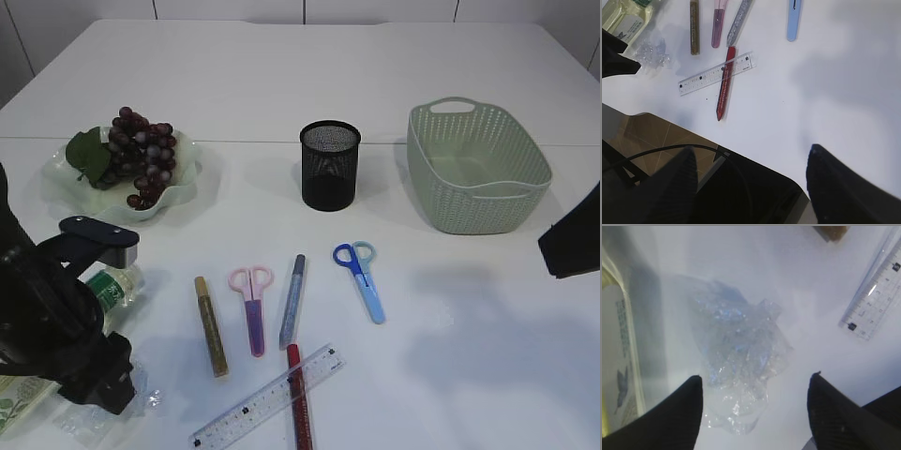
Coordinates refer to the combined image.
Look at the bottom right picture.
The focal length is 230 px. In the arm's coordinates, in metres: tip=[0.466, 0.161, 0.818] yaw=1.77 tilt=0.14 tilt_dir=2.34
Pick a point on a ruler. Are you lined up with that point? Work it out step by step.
Ruler: pixel (877, 296)
Going straight down, the gripper lands at: (747, 352)
Offset right in the image ≈ 0.097 m
Offset up in the image ≈ 0.041 m
Image right, in the arm's axes = (cos(yaw), sin(yaw)) = (cos(1.77), sin(1.77)) = (-0.198, 0.980)
Image up, in the arm's axes = (-sin(yaw), cos(yaw)) = (-0.980, -0.198)
Move = offset right * image right + offset up * image up = 0.097 * (-0.198, 0.980) + 0.041 * (-0.980, -0.198) = (-0.059, 0.087) m
Target = tip + move = (0.466, 0.161) + (-0.059, 0.087) = (0.407, 0.248) m
Distance to move = sqrt((-0.059)^2 + 0.087^2) = 0.105 m
Lined up (within 0.02 m)? 0.105 >= 0.02, so no
